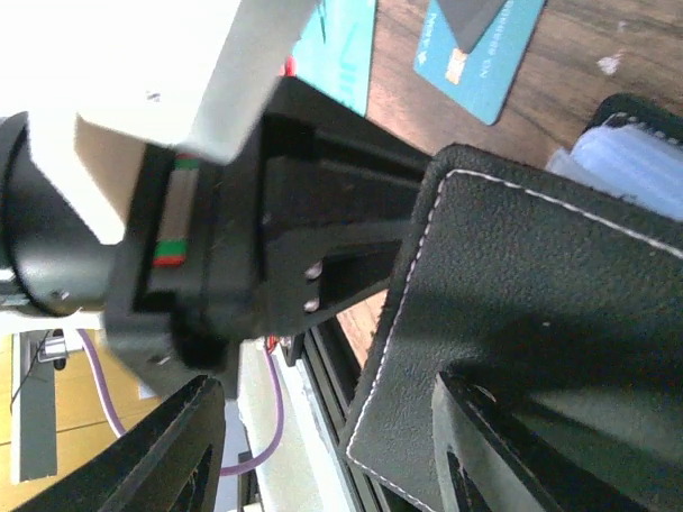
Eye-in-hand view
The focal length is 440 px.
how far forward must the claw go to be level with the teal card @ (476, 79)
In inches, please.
I'd say 3.2 inches.
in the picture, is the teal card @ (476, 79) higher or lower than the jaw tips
In the picture, the teal card @ (476, 79) appears higher than the jaw tips.
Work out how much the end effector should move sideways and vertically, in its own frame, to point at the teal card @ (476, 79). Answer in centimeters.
The gripper should go 4.9 centimeters right and 5.9 centimeters up.
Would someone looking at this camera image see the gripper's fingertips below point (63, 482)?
No.
